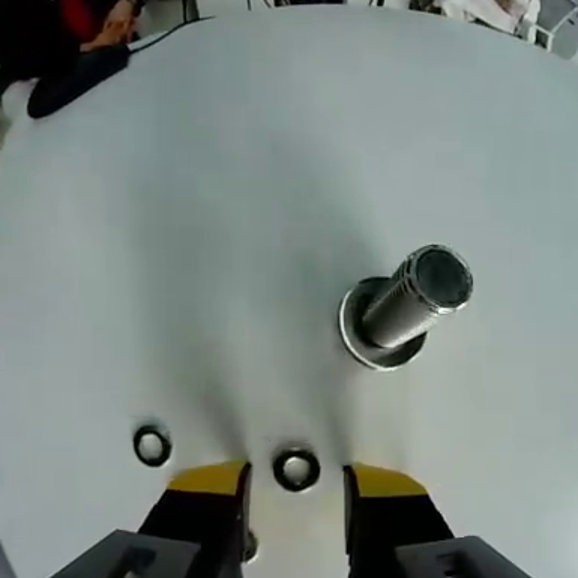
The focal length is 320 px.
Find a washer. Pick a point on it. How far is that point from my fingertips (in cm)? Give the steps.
Where the fingertips would meet: at (292, 474), depth ~ 12.5 cm
Washer: at (295, 467), depth ~ 12.6 cm
Ahead = object depth - fingertip depth = 12.6 - 12.5 = 0.1 cm
Right of the fingertips ~ 0.1 cm
Down from the fingertips ~ -0.3 cm
Total distance = sqrt(ahead**2 + right**2 + down**2) = sqrt(0.1**2 + 0.1**2 + (-0.3)**2) = 0.3 cm
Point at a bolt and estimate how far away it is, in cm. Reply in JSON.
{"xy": [406, 307], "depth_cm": 8.0}
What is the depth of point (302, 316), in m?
0.140
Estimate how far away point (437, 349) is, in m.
0.135
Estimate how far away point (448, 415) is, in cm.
12.8
